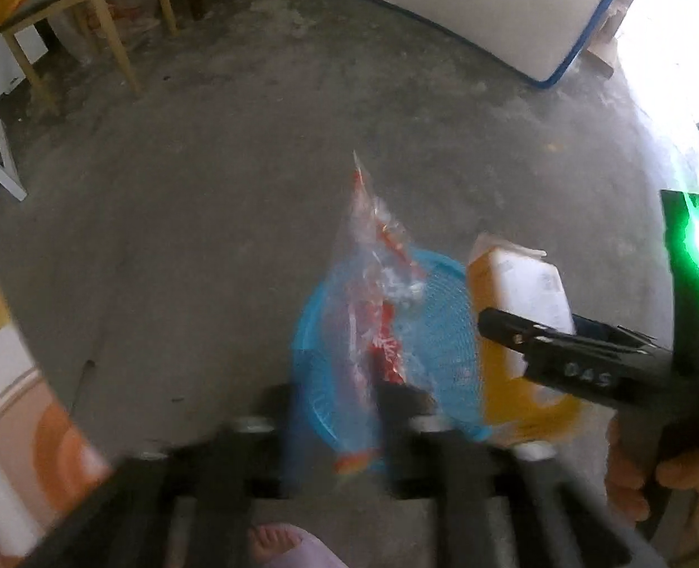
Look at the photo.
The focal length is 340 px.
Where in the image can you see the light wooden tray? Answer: no light wooden tray in this image
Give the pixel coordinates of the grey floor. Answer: (207, 155)
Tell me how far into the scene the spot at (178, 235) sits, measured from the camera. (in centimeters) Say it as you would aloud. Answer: sixty-one centimetres
